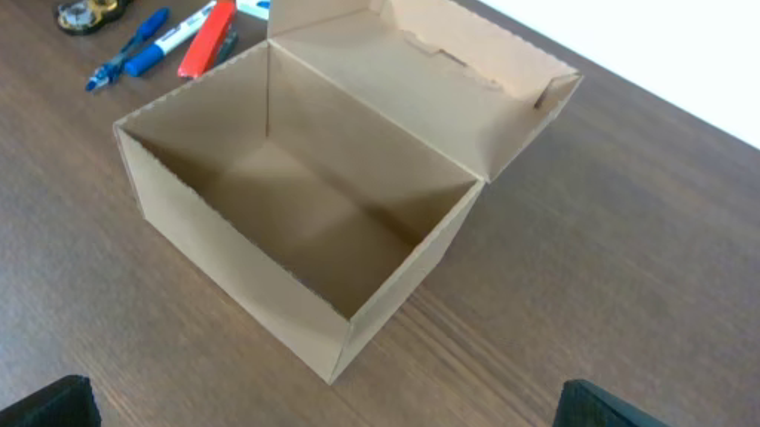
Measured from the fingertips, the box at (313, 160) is 0.33 m away.
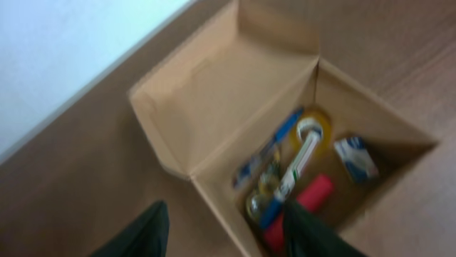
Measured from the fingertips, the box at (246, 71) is 0.22 m away.
